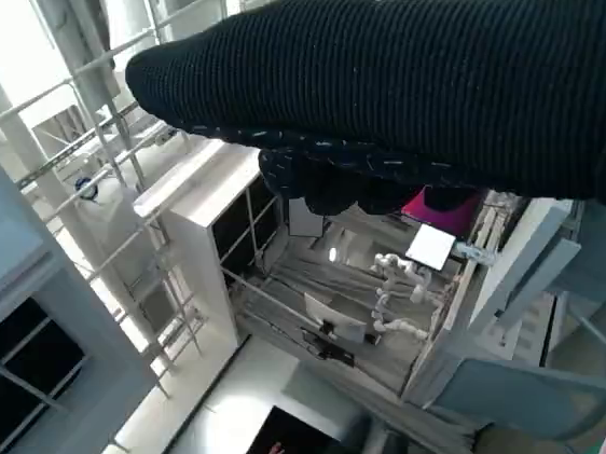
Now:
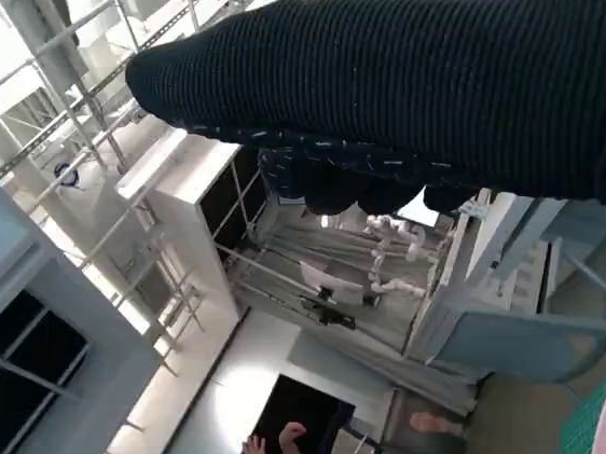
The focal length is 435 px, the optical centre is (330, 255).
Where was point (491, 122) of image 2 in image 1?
on the gripper
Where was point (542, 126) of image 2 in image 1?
on the gripper
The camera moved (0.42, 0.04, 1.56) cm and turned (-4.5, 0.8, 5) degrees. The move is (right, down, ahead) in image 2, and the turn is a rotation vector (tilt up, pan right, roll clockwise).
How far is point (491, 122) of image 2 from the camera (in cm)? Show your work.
In image 1: it moves with the camera, so can't triangulate
Estimated depth ≈ 7.0 cm
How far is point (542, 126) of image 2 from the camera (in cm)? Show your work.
In image 1: it moves with the camera, so can't triangulate
Estimated depth ≈ 6.7 cm
